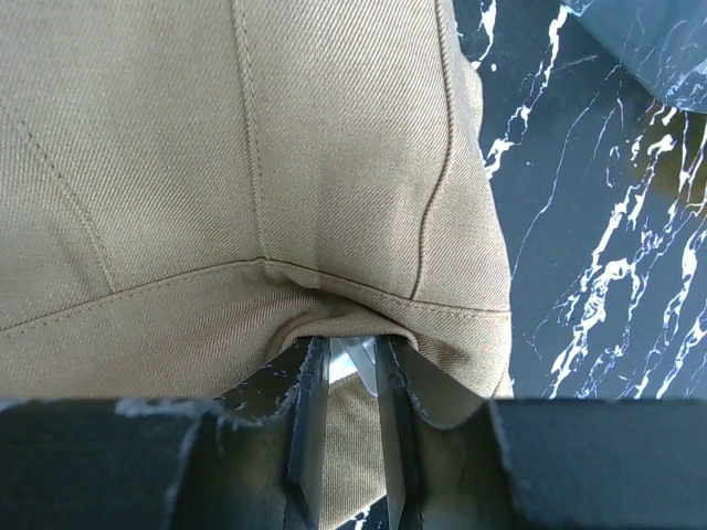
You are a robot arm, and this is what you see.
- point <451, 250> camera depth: 130 mm
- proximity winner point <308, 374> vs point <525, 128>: point <308, 374>
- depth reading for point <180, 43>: 105 mm
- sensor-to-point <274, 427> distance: 62 mm
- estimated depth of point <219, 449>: 43 mm
